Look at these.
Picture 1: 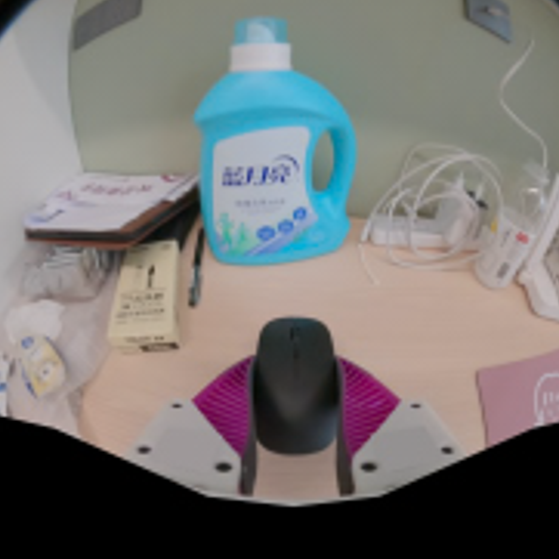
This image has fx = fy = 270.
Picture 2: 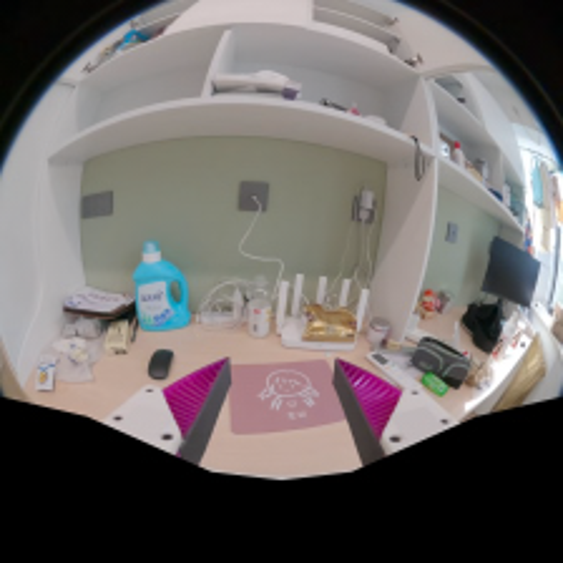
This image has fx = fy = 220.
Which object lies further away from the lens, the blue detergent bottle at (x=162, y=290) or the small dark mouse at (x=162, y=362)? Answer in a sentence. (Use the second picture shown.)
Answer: It would be the blue detergent bottle.
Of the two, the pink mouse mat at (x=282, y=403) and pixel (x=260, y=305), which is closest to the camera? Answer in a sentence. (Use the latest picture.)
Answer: The pink mouse mat at (x=282, y=403) is in front.
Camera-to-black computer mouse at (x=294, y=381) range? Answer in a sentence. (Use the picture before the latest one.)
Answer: The depth is 129 mm.
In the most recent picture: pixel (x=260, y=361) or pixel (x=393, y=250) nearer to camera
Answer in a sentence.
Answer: It's pixel (x=260, y=361).
